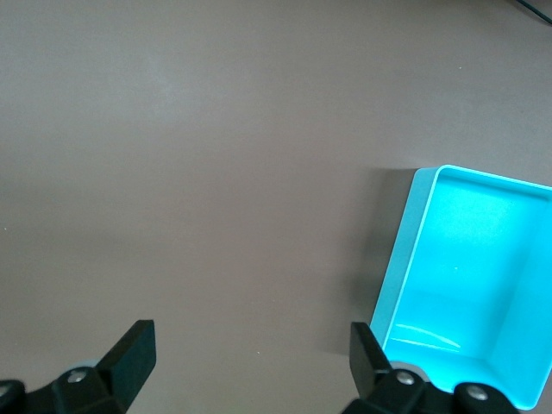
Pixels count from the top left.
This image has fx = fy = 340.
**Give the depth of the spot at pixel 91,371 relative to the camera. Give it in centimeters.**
10.8 cm

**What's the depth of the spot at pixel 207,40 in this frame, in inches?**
20.2 in

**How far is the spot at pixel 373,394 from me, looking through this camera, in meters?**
0.098 m

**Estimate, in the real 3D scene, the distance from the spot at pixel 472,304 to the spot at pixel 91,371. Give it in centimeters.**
61.4 cm

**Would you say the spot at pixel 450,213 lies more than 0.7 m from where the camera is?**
no

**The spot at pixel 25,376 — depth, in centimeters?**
63.1 cm

